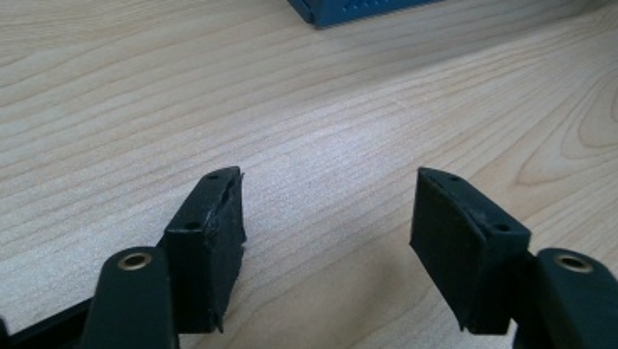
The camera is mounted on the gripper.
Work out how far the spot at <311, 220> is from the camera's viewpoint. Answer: Its depth is about 11.6 cm.
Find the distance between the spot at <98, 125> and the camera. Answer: Maybe 11.9 cm.
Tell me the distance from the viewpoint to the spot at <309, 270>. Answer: I'd say 10.7 cm.
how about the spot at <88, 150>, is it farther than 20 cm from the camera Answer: no
